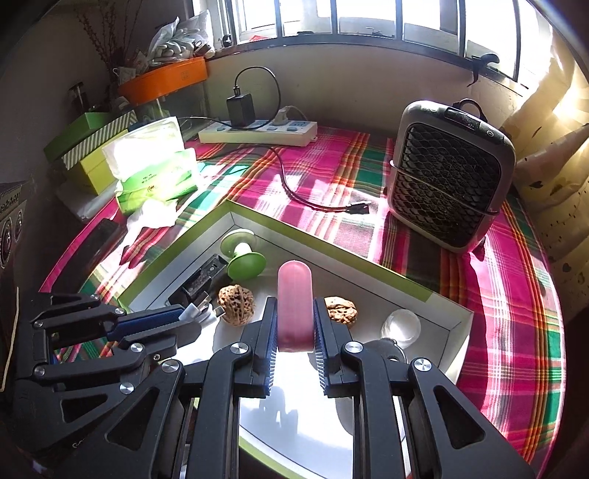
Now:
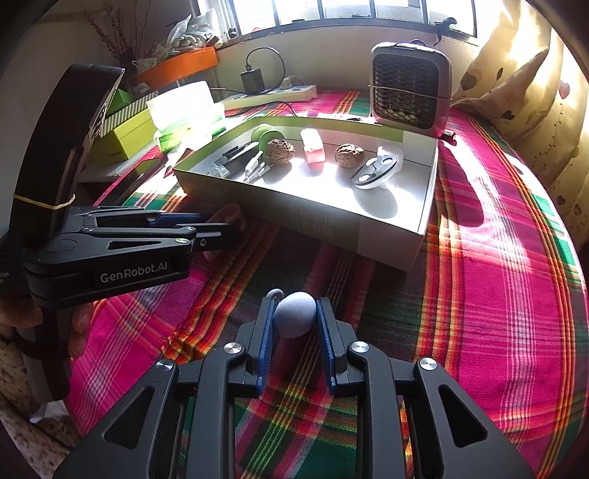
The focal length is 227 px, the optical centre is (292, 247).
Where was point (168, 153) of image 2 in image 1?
[128, 219]
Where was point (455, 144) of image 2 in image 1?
[482, 256]
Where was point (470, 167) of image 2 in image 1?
[492, 309]
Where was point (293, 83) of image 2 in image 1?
[290, 117]
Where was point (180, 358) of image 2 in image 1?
out of view
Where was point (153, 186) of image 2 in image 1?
[109, 274]
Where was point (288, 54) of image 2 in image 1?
[288, 74]
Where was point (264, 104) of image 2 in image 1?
[251, 144]
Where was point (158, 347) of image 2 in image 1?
out of view
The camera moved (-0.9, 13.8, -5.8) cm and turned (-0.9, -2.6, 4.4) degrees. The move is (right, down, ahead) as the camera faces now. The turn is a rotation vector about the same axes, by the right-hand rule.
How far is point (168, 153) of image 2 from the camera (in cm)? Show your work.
Same point in image 1: (128, 219)
Lens distortion: too large to triangulate
Estimated depth ≈ 33.4 cm
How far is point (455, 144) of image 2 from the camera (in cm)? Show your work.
Same point in image 1: (482, 256)
Lens distortion: too large to triangulate
Estimated depth ≈ 23.7 cm
